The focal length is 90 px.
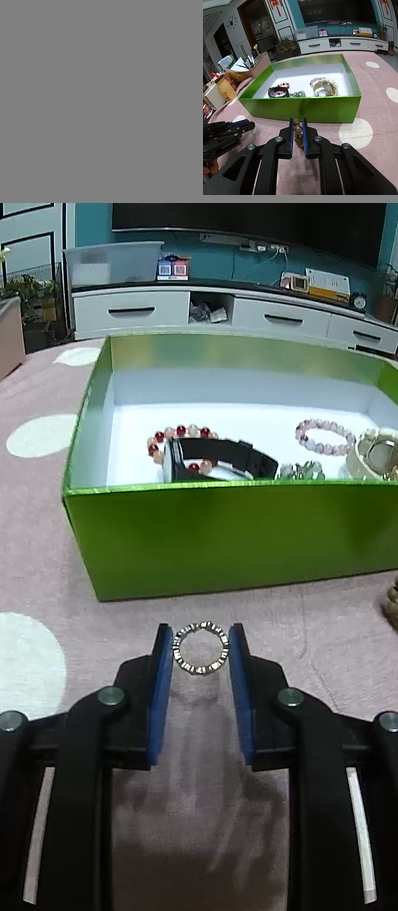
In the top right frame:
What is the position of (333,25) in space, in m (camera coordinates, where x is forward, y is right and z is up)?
(1.415, 0.699, 1.527)

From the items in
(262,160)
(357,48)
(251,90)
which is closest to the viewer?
(262,160)

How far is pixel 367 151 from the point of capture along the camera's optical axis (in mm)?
109

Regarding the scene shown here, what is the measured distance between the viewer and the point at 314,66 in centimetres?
30.8

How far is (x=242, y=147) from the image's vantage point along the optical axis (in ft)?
0.565

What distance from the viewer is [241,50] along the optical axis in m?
2.190

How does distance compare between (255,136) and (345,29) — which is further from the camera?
(345,29)

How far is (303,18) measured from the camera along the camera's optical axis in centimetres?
139.2

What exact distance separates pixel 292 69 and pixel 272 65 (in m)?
0.085

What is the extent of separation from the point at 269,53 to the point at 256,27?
161.2 centimetres

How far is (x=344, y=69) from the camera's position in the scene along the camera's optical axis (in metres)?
0.250

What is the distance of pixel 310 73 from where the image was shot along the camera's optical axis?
1.089ft

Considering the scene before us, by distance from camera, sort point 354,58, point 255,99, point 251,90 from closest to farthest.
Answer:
point 255,99, point 251,90, point 354,58

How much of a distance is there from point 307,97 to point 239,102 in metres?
0.340

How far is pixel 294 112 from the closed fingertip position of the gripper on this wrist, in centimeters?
4.7

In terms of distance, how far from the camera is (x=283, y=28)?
165.5cm

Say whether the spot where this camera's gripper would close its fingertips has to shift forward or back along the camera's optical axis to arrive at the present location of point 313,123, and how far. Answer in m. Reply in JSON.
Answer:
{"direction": "forward", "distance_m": 0.058}

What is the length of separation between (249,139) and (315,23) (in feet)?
7.099

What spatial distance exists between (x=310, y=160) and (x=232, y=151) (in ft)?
0.676

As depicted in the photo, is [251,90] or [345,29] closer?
[251,90]

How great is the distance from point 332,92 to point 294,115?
0.103 m

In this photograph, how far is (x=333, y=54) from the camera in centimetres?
26.1

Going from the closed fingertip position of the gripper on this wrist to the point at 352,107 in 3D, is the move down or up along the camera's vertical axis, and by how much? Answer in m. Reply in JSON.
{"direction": "up", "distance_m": 0.021}

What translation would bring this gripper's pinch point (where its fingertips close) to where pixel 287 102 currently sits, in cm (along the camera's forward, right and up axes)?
(2.9, -2.0, 2.8)

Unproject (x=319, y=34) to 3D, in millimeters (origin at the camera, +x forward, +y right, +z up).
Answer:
(1481, 375, 1224)

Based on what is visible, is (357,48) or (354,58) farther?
(357,48)

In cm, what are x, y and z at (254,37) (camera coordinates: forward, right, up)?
(206.0, -137.4, 180.3)
